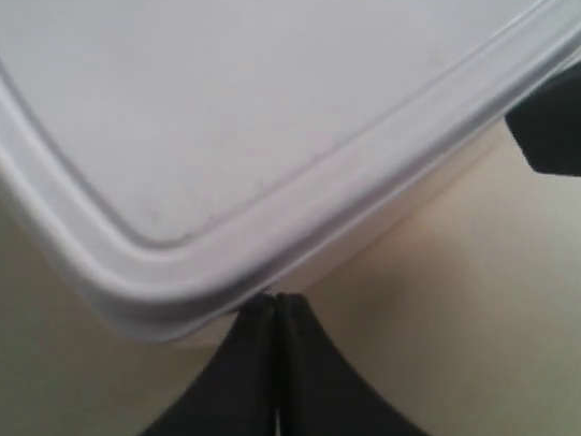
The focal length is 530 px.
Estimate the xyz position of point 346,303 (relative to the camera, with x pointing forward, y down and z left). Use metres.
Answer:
(0.175, 0.028, -0.018)

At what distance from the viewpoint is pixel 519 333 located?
0.173m

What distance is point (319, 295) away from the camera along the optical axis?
0.575ft

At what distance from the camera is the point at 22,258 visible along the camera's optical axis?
171 millimetres

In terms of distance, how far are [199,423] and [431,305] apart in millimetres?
121

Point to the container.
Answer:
(250, 100)

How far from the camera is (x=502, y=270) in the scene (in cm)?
18.3

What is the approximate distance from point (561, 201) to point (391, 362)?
0.088 m

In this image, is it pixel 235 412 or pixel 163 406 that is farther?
pixel 163 406

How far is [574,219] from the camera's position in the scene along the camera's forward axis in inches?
7.56

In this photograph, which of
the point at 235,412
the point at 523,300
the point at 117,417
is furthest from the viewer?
the point at 523,300

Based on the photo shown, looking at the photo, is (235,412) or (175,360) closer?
(235,412)

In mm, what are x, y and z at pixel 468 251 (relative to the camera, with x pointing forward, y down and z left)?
(186, 11, -61)

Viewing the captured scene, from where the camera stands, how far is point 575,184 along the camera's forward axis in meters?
0.199

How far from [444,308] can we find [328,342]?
0.301ft

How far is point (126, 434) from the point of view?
15.1cm

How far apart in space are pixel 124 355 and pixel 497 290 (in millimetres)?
121

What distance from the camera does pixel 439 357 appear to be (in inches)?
6.65
